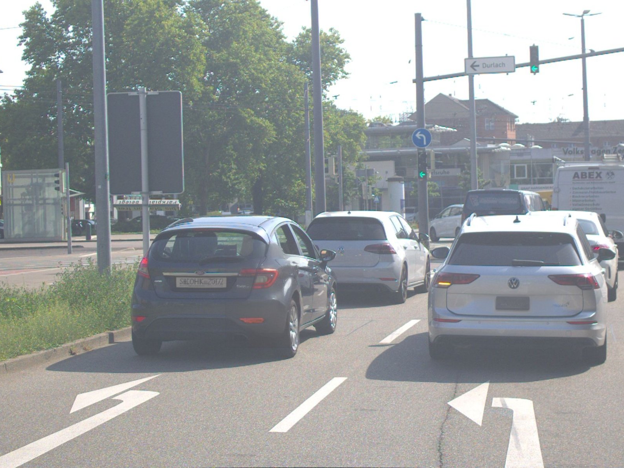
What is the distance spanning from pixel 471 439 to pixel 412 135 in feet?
102

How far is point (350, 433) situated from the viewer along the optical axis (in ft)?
29.8

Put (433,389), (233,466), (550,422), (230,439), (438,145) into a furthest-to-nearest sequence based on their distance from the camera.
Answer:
(438,145), (433,389), (550,422), (230,439), (233,466)

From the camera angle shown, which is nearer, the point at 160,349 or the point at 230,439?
the point at 230,439

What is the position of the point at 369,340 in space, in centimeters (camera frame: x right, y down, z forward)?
(66, 122, 1535)

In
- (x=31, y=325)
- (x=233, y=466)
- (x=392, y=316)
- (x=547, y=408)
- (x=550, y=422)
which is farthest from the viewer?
(x=392, y=316)

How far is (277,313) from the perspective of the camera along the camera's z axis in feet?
42.4

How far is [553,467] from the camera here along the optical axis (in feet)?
26.4

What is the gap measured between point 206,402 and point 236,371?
6.54 feet

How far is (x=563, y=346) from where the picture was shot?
40.1 ft

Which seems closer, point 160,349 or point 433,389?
point 433,389

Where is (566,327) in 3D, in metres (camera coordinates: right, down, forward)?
(2.29, 0.84, 12.02)

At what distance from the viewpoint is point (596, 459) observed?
8356 millimetres

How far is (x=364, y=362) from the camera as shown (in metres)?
13.3

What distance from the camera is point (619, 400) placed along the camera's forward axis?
35.3 feet

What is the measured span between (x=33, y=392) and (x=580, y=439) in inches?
183

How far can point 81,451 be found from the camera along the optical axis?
844 centimetres

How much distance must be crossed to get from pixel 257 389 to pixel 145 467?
352 cm

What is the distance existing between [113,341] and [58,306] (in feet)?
2.45

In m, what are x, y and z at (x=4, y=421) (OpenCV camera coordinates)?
(-2.22, 1.35, 9.66)

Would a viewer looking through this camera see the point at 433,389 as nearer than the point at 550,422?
No

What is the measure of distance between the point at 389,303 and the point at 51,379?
976 cm

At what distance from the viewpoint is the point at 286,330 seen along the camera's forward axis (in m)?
12.8
